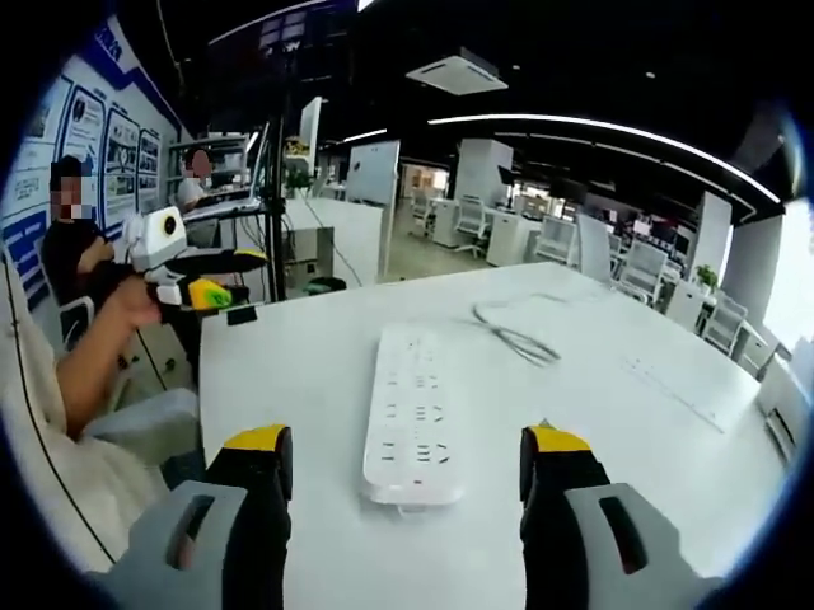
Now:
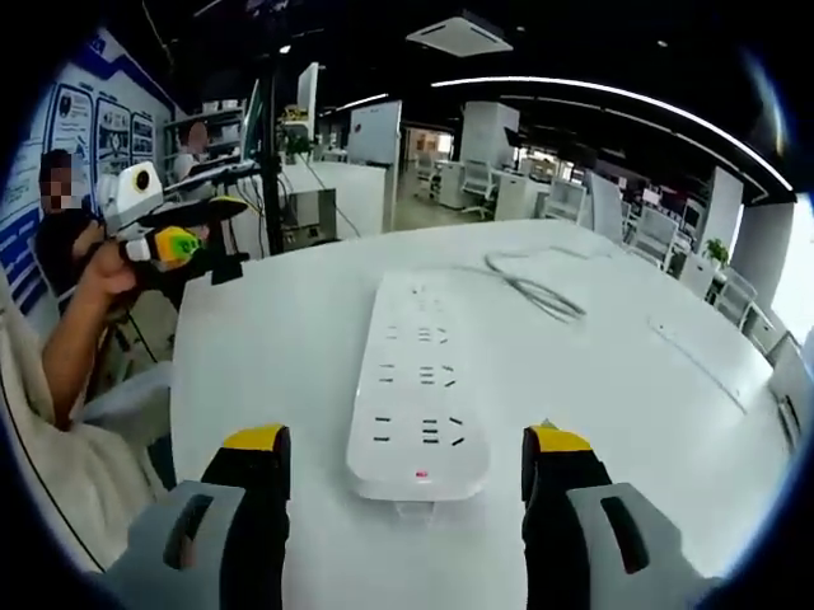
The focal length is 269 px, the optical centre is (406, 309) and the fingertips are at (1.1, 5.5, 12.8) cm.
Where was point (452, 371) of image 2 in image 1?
[440, 410]
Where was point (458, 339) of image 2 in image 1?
[447, 385]
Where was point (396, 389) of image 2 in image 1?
[397, 423]
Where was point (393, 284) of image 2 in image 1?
[392, 336]
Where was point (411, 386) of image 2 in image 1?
[409, 421]
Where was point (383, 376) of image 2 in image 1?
[388, 413]
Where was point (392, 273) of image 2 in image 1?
[391, 326]
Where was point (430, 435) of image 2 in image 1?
[423, 456]
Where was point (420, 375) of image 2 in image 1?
[416, 413]
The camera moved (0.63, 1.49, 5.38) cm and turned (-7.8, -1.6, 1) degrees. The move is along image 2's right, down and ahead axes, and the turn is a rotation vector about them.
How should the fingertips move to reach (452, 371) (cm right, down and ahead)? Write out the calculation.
Same point in image 1: (440, 410)
Lens distortion: small
Corrected for the turn = (440, 410) rotated by (7.8, 1.6, -1) degrees = (448, 370)
Parallax in x = 448 − 452 = -4 px, too small to triangulate
Depth ≈ 16.8 cm
Right of the camera ≈ 3.0 cm
Down from the camera ≈ 4.0 cm
Offset = (right, down, depth) − fingertips = (3.0, 4.0, 16.8) − (1.1, 5.5, 12.8) = (1.9, -1.5, 4.0) cm
Would the fingertips close on that exact spot? no
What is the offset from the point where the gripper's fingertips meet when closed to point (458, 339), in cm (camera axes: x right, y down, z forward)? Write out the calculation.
Same point in image 1: (447, 385)
Lens distortion: small
Corrected for the turn = (447, 385) rotated by (7.8, 1.6, -1) degrees = (454, 346)
Parallax in y = 346 − 339 = 7 px, too small to triangulate
Depth ≈ 19.8 cm
Right of the camera = (x − centre x) × depth / focal length = (458 − 406) × 19.8 / 269 = 3.8 cm
Down from the camera = (y − centre y) × depth / focal length = (339 − 309) × 19.8 / 269 = 2.2 cm
Offset = (right, down, depth) − fingertips = (3.8, 2.2, 19.8) − (1.1, 5.5, 12.8) = (2.7, -3.3, 7.0) cm
Would the fingertips close on that exact spot? no
